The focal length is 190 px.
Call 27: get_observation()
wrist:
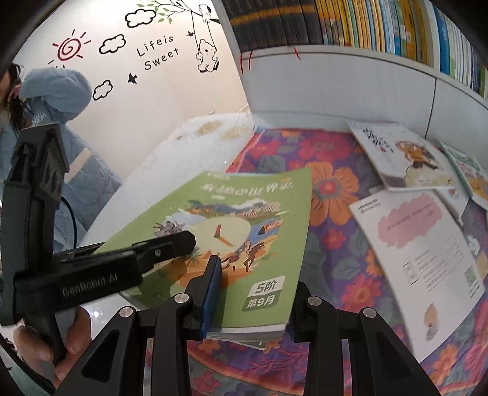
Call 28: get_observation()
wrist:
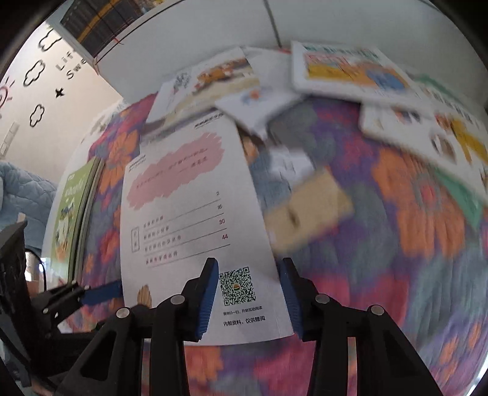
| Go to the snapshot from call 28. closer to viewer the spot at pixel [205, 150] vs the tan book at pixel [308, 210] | the tan book at pixel [308, 210] |
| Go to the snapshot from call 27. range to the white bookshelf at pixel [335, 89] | 12.6 inches |
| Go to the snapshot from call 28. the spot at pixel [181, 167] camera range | 7.2 inches |
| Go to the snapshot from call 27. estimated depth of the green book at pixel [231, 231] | 6.0 inches |
